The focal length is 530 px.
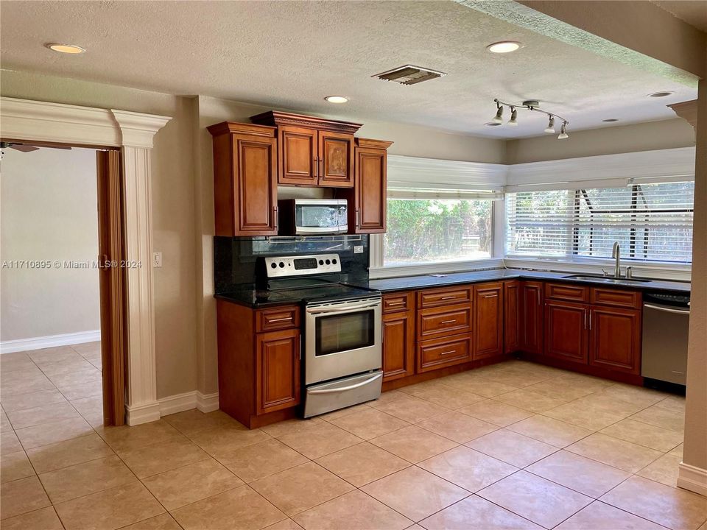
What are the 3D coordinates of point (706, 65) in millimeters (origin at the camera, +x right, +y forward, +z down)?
(1759, 2664, -992)

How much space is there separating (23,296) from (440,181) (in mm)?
4653

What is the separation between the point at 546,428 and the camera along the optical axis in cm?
363

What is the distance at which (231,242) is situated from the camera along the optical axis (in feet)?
13.1

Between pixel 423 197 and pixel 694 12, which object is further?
pixel 423 197

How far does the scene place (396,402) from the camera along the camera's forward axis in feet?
13.7

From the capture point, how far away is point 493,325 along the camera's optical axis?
203 inches

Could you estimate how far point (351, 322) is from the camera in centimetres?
400

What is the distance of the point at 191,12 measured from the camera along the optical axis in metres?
2.27

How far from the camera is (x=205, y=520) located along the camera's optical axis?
255 cm

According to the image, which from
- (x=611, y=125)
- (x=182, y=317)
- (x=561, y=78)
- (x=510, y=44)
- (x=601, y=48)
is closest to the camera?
(x=601, y=48)

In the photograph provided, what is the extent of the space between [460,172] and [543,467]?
10.9 ft

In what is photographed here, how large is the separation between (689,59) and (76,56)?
10.3ft

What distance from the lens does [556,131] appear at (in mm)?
5293

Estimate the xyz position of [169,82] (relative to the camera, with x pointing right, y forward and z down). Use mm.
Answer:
(-1180, 3422, -1171)

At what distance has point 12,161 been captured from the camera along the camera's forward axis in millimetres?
5652

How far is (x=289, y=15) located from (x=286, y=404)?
2518 millimetres

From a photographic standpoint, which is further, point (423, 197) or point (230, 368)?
point (423, 197)

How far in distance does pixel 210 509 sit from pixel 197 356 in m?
1.60

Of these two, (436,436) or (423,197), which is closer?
(436,436)

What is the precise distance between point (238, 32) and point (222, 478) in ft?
7.63

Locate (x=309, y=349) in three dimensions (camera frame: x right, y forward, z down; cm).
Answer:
(-31, 378, 60)

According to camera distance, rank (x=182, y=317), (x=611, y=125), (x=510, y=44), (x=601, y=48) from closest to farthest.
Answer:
(x=601, y=48) < (x=510, y=44) < (x=182, y=317) < (x=611, y=125)
